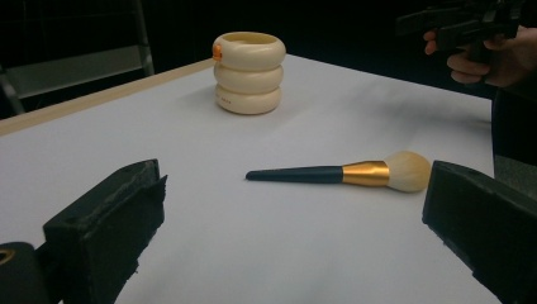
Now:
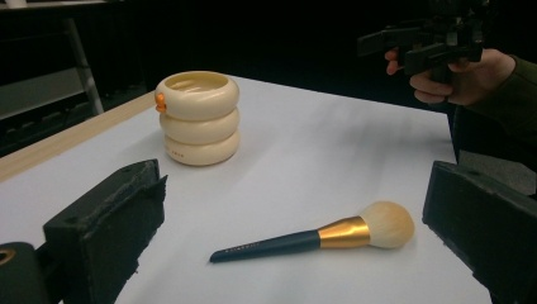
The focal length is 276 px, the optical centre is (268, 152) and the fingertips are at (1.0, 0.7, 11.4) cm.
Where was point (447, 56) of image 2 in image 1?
[482, 32]
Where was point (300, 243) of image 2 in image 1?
[325, 175]
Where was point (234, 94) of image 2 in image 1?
[281, 52]
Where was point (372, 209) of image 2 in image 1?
[395, 155]
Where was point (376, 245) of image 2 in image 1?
[394, 187]
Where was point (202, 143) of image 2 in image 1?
[247, 93]
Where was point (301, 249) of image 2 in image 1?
[325, 180]
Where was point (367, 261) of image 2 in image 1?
[384, 200]
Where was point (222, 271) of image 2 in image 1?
[254, 188]
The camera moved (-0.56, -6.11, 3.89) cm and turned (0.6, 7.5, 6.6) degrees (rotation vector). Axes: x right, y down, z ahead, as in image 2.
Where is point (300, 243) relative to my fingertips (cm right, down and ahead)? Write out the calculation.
In image 1: (325, 175)
Lens distortion: small
Corrected for the turn = (325, 175) rotated by (-0.6, -7.5, -6.6) degrees = (291, 173)
Parallax in y = 173 − 243 = -70 px
Pixels from centre = 173 − 152 = 21 px
Depth = (focal length × move down − pixels from centre × move ahead) / parallax = (276 × (-6.11) − 21 × 3.89) / (-70) = (-1686.36 − 81.69) / (-70) = -1768.05 / (-70) = 25.3 cm
Right of the camera = (x − centre x) × depth / focal length = (300 − 268) × 25.3 / 276 = 2.9 cm
Down from the camera = (y − centre y) × depth / focal length = (243 − 152) × 25.3 / 276 = 8.3 cm
From the fingertips = (right, down, depth) − fingertips = (2.9, 8.3, 25.3) − (1.0, 0.7, 11.4) = (1.9, 7.6, 13.9) cm
Is that point where the fingertips would close? no
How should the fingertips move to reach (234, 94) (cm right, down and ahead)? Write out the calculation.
In image 1: (281, 52)
Lens distortion: small
Corrected for the turn = (281, 52) rotated by (-0.6, -7.5, -6.6) degrees = (233, 56)
Parallax in y = 56 − 94 = -38 px
Pixels from centre = 56 − 152 = -96 px
Depth = (focal length × move down − pixels from centre × move ahead) / parallax = (276 × (-6.11) − (-96) × 3.89) / (-38) = (-1686.36 − (-373.44)) / (-38) = -1312.92 / (-38) = 34.6 cm
Right of the camera = (x − centre x) × depth / focal length = (234 − 268) × 34.6 / 276 = -4.3 cm
Down from the camera = (y − centre y) × depth / focal length = (94 − 152) × 34.6 / 276 = -7.3 cm
From the fingertips = (right, down, depth) − fingertips = (-4.3, -7.3, 34.6) − (1.0, 0.7, 11.4) = (-5.3, -8.0, 23.2) cm
Is that point where the fingertips would close? no
